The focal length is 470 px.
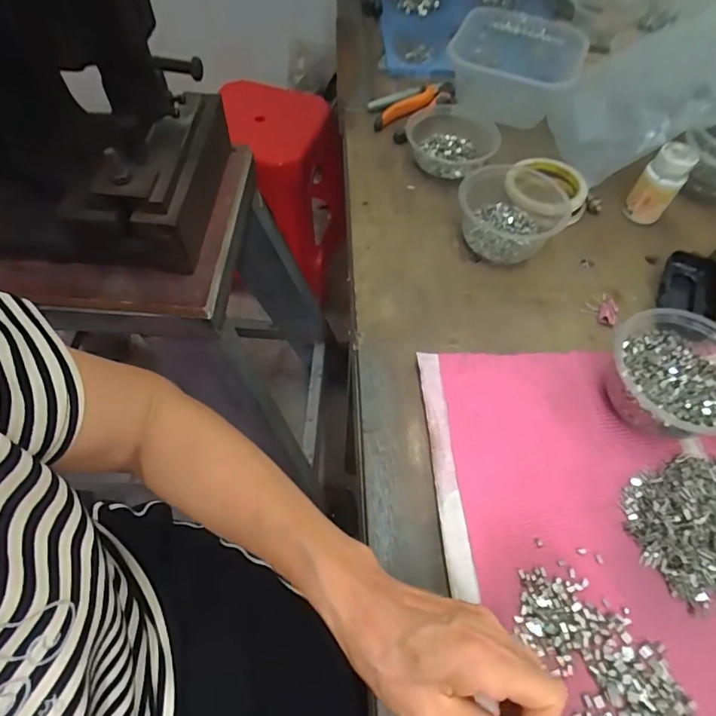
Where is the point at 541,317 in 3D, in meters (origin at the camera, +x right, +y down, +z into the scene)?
(0.192, -0.042, 0.494)

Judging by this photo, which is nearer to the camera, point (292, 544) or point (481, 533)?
point (292, 544)

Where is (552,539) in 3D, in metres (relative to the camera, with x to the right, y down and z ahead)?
(0.151, 0.140, 0.367)

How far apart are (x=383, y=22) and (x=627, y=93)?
380mm

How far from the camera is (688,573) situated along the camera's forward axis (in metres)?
0.35

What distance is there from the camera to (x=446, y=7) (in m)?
0.83

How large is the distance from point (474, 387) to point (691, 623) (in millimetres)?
230

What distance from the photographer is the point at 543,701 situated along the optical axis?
0.24m

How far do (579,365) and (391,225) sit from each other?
25.6cm

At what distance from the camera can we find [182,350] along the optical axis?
610mm

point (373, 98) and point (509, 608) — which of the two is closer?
point (509, 608)

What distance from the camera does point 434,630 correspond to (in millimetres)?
249

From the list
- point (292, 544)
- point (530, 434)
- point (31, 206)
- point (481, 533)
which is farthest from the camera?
point (31, 206)

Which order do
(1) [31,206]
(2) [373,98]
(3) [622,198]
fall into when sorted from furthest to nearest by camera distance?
(2) [373,98] > (3) [622,198] > (1) [31,206]

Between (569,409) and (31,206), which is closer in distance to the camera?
(569,409)

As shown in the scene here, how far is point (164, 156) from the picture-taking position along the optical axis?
1.664 ft

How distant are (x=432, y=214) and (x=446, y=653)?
1.481 feet

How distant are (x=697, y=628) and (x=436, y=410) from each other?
0.24m

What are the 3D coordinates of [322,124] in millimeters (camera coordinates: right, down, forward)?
(-82, -531, 1078)

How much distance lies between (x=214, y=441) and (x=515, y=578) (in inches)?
9.51

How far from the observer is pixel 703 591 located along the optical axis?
345mm

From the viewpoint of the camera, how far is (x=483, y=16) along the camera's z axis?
2.175 ft

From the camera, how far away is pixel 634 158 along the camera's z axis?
1.821ft
